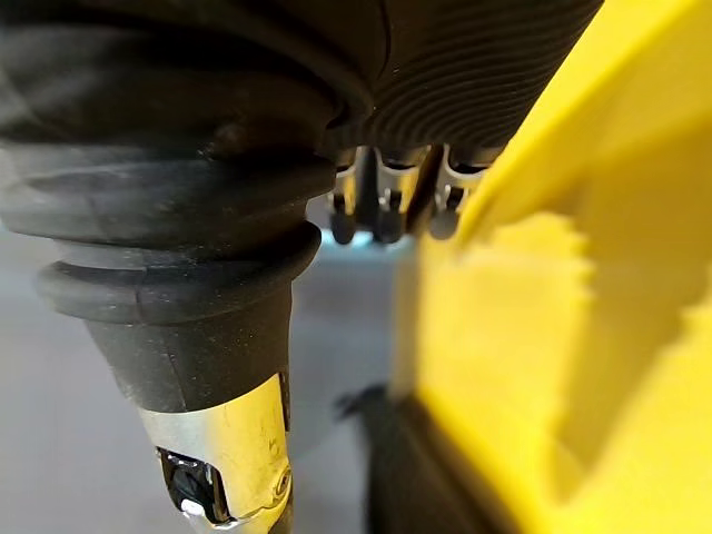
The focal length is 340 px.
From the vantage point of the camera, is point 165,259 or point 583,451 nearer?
point 165,259

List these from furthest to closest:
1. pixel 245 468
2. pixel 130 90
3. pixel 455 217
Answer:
pixel 455 217, pixel 245 468, pixel 130 90

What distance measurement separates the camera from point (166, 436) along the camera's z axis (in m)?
0.084

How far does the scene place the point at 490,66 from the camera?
2.54 inches

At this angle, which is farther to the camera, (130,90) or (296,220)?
(296,220)

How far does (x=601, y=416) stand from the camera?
0.158 metres

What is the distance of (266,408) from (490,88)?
92mm

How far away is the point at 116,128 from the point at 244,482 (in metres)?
0.090

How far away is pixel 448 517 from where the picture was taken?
0.131m

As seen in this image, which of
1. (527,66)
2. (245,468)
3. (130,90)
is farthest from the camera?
(245,468)

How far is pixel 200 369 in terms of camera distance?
0.240ft

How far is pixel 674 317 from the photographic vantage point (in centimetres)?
13.3

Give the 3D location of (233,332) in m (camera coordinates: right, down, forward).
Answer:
(-0.024, 0.011, 0.071)

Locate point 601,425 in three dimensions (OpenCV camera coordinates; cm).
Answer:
(11.9, 6.8, 15.8)

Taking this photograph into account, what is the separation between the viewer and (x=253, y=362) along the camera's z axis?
0.079 m

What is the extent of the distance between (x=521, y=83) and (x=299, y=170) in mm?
50

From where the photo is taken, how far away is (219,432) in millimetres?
84

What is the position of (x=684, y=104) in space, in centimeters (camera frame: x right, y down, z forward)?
(13.6, -7.1, 13.3)

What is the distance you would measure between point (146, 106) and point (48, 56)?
10mm

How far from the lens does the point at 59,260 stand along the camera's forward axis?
5.9 centimetres

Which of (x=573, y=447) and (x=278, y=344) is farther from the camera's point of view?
(x=573, y=447)

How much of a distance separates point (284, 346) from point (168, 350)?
0.027m
